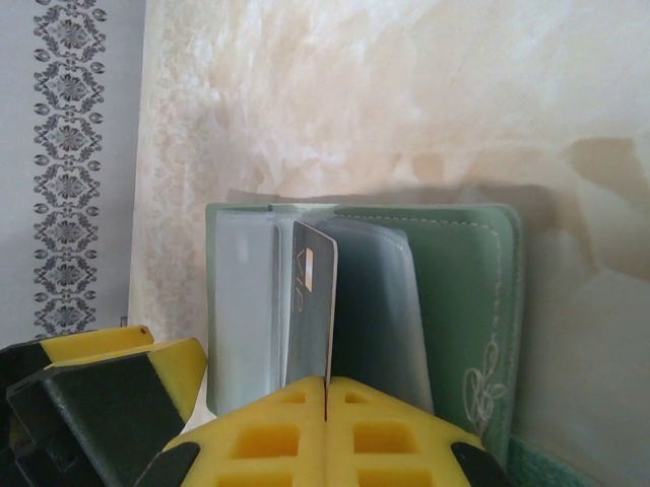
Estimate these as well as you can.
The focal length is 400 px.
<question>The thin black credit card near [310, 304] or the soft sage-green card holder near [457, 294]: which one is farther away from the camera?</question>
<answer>The thin black credit card.</answer>
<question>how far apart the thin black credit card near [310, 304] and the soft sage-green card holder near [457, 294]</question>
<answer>47 millimeters.</answer>
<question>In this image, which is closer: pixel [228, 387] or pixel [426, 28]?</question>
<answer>Pixel [426, 28].</answer>
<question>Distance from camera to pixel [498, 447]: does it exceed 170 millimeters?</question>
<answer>No.</answer>
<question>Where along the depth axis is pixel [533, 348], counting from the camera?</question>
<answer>70 millimeters.</answer>
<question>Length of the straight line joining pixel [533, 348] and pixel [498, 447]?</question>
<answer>21 millimeters.</answer>
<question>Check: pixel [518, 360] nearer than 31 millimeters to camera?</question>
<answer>No.</answer>
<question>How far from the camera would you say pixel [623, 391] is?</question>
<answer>59 millimeters.</answer>
